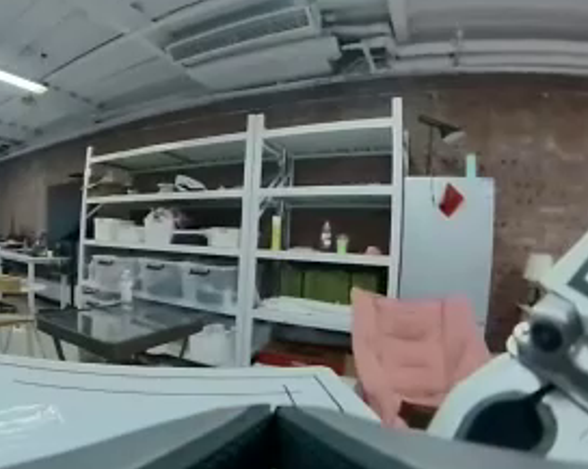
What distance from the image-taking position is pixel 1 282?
1.805 meters

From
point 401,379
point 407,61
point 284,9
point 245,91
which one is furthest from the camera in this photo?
point 245,91

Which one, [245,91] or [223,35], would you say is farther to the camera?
[245,91]

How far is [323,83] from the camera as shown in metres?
2.811

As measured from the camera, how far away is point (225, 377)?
2.152 ft

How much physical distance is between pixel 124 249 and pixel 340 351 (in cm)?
236.4

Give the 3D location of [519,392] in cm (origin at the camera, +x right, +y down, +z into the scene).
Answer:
(12.0, 8.1, 14.4)

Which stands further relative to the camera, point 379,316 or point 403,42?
point 403,42

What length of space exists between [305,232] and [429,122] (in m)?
1.315

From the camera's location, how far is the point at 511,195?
7.544 feet

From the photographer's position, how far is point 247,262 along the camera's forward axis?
7.546 ft

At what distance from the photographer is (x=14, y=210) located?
15.556 ft

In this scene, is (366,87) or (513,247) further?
(366,87)

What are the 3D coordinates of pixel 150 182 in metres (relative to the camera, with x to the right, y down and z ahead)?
(-1.688, -0.625, 3.601)

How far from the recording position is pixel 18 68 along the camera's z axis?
2.783m

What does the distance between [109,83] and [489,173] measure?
4165 mm

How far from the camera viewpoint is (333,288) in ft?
7.676

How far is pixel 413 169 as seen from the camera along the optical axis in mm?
2579

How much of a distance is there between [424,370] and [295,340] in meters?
1.436

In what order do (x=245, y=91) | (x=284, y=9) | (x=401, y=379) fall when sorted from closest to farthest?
1. (x=401, y=379)
2. (x=284, y=9)
3. (x=245, y=91)

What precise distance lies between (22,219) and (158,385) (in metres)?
6.168

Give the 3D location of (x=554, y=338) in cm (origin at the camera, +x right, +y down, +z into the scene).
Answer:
(13.5, 5.2, 14.1)

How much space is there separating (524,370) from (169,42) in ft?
10.941
